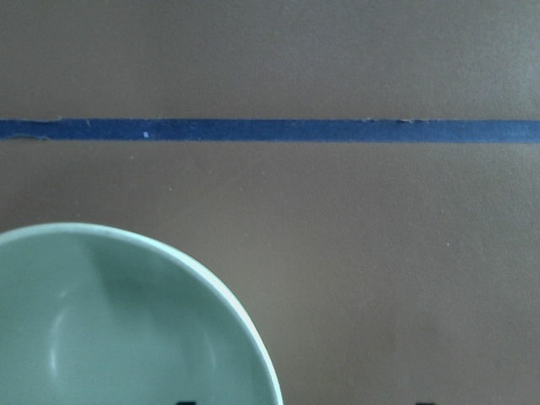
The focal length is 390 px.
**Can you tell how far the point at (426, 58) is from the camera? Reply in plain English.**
Estimated at 17.5 cm.

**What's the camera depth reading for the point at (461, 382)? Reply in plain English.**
About 17.8 cm.

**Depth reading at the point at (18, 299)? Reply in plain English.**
It's 15.6 cm away.

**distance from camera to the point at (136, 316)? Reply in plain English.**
It's roughly 17.4 cm from the lens.

